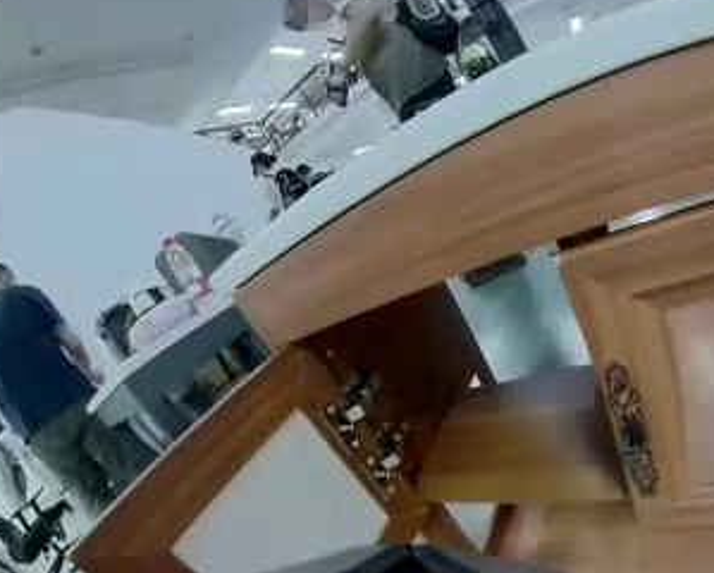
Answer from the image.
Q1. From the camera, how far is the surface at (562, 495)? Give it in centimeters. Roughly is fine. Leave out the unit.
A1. 29

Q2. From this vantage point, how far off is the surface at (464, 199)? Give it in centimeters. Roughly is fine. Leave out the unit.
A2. 21

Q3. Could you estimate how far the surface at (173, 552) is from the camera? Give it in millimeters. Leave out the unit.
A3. 215

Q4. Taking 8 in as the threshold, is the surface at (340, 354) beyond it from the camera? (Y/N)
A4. Y

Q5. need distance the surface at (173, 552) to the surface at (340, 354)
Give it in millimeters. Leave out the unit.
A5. 264

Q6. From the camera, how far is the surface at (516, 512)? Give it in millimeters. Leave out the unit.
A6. 574

